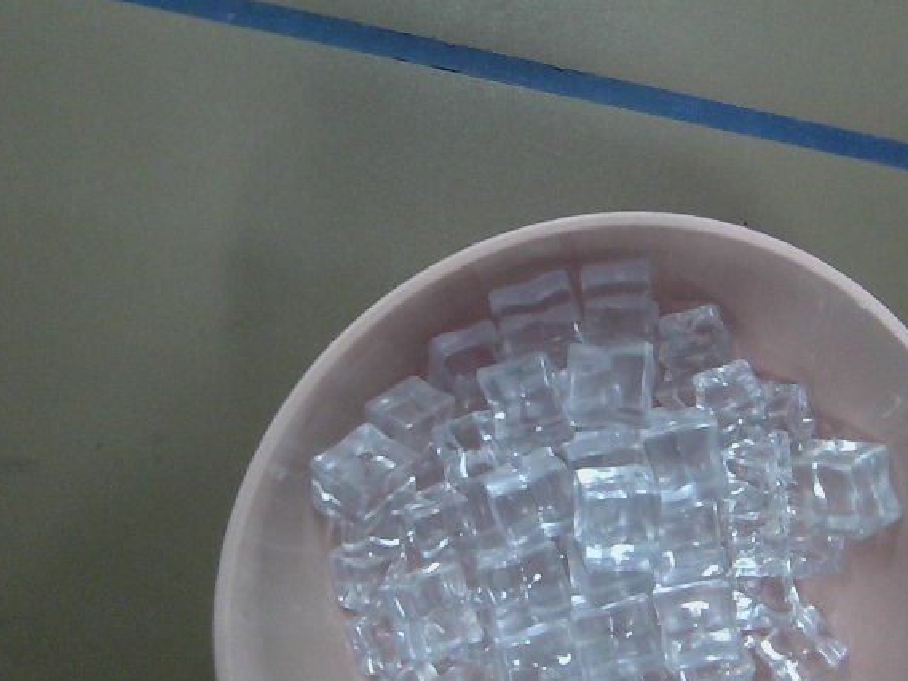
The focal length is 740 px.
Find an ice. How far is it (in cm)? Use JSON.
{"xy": [611, 377], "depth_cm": 21.5}
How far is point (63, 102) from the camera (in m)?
0.256
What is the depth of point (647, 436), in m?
0.218
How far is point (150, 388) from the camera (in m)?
0.263
